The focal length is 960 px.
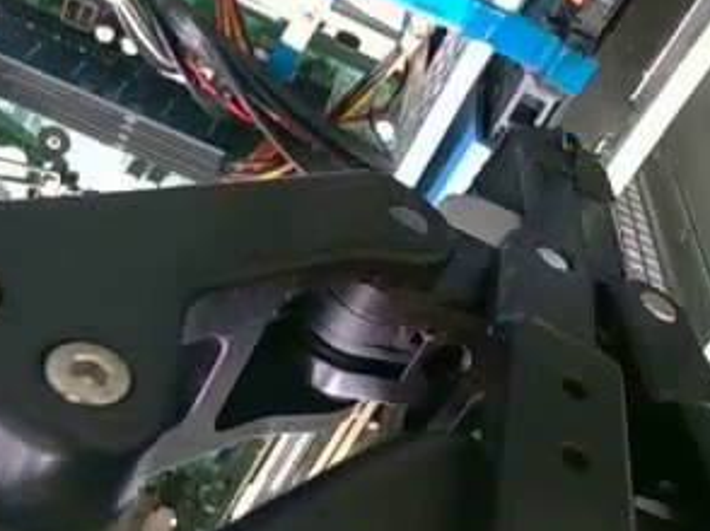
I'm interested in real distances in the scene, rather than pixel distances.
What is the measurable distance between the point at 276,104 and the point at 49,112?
11.0 cm

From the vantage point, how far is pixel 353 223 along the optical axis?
0.357 ft

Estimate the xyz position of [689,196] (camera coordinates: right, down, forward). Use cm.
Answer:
(10.9, -2.3, 30.4)

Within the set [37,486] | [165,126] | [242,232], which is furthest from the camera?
[165,126]

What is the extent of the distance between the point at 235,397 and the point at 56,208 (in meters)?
0.029

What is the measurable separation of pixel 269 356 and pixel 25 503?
42 mm

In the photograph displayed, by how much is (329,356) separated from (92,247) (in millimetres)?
33

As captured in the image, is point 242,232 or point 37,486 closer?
point 37,486

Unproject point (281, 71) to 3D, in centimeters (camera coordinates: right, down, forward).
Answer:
(-2.2, -6.0, 29.7)

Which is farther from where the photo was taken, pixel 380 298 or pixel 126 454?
pixel 380 298

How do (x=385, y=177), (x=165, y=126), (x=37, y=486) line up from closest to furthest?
(x=37, y=486) → (x=385, y=177) → (x=165, y=126)

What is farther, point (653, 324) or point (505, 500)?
point (653, 324)

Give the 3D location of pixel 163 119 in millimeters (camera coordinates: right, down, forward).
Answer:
(-65, -50, 339)

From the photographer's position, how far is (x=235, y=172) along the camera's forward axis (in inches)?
11.81

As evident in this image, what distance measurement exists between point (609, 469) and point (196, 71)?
0.234m

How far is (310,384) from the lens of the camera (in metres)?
0.109

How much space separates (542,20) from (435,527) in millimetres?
136

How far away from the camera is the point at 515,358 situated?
9.0 cm

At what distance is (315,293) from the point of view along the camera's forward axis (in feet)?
0.346

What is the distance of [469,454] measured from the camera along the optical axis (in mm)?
86

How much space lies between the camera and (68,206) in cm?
8.9

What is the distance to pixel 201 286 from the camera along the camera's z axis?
0.289ft

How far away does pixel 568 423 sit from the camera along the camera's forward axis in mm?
84
